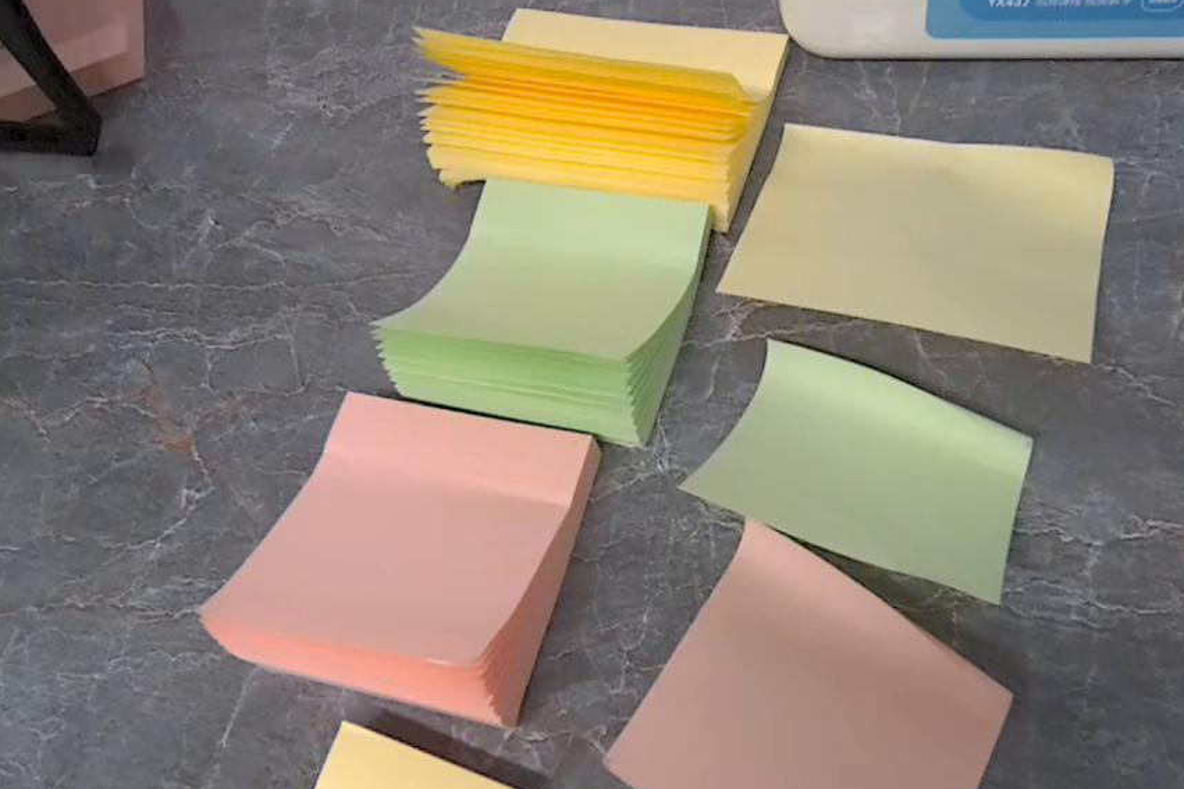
- Is the claim 'the green page at pixel 882,475 is not on the right side of the photo' correct? Answer in JSON.
- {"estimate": "no"}
- Sorting detections by x ascending, would the pink page at pixel 809,735 come before or after an object sitting exactly at the image centre? Answer in JSON.
- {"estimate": "after"}
